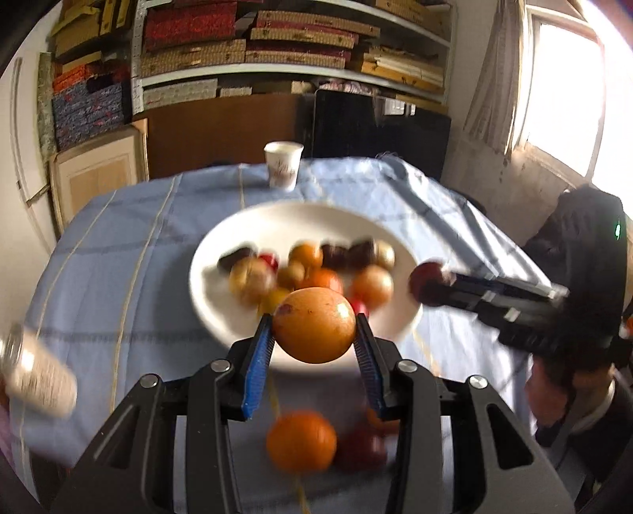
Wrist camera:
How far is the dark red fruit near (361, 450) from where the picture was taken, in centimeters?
Roughly 12.3 cm.

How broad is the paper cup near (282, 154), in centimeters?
Roughly 6.3 cm.

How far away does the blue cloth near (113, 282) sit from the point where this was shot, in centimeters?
Roughly 23.9 cm.

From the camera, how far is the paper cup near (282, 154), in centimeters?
Roughly 40.8 cm.

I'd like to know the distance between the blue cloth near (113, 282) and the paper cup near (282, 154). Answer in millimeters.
Roughly 346 mm.

